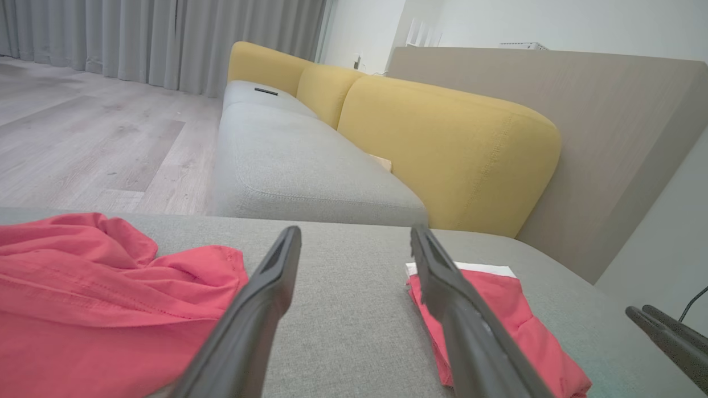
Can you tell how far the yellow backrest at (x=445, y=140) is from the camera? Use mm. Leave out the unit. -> 880
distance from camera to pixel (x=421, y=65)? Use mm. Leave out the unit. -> 1573
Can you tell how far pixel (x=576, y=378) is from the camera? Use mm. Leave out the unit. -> 240
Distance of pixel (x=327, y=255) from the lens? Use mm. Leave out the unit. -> 365
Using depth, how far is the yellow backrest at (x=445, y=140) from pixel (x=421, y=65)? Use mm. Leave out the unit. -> 898
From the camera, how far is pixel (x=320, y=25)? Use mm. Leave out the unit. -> 3427
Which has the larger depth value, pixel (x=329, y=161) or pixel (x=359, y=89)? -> pixel (x=359, y=89)
